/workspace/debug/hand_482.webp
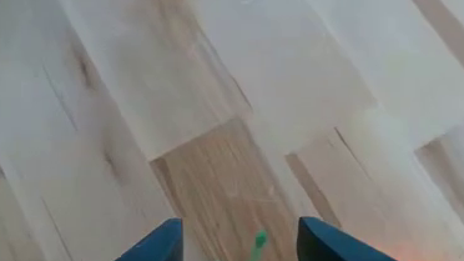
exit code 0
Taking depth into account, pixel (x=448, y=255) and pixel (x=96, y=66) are 14.1cm apart.
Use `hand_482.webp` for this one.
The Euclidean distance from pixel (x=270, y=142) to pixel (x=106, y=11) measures 8.0cm.
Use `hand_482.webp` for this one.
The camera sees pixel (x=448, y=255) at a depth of 14.2cm.
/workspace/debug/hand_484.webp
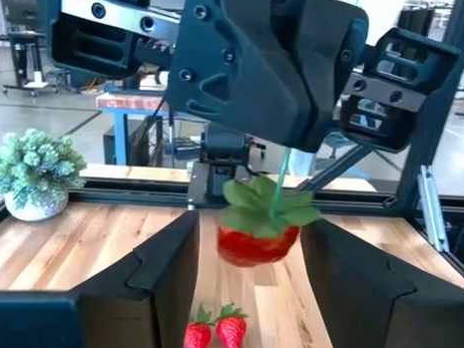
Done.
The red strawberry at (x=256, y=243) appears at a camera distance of 11.0cm.
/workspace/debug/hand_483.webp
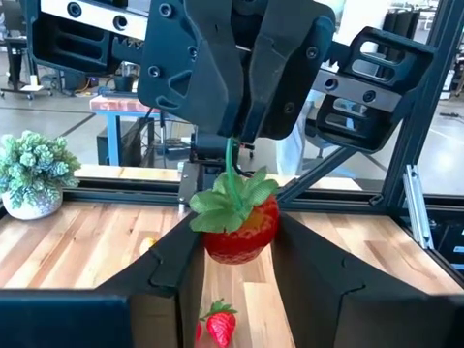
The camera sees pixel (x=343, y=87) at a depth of 16.1cm.
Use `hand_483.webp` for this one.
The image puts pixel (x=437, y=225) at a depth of 66.9cm.
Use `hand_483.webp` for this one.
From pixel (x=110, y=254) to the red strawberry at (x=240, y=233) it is 43.0cm.
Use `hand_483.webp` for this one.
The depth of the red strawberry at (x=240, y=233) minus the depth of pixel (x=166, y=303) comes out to 4.5cm.
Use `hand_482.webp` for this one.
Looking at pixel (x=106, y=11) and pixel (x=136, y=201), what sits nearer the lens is pixel (x=136, y=201).
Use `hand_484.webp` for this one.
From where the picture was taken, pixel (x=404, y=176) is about 62.7cm away.
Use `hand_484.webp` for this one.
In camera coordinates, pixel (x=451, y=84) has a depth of 54.8cm.
